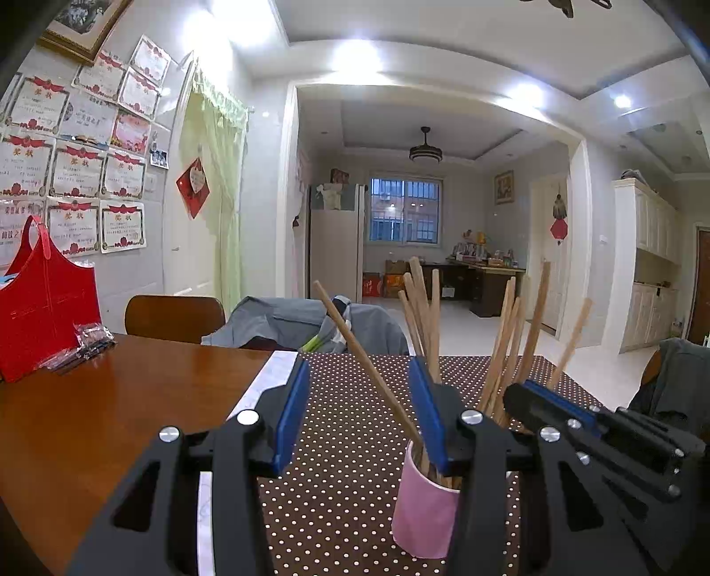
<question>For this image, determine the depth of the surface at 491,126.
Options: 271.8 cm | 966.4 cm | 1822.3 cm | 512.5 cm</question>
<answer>271.8 cm</answer>
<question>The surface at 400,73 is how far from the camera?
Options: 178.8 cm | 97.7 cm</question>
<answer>178.8 cm</answer>
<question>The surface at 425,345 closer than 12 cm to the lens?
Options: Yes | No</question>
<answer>No</answer>
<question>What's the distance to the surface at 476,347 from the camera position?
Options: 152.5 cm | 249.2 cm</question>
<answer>249.2 cm</answer>
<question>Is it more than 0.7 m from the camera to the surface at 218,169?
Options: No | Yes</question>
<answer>Yes</answer>
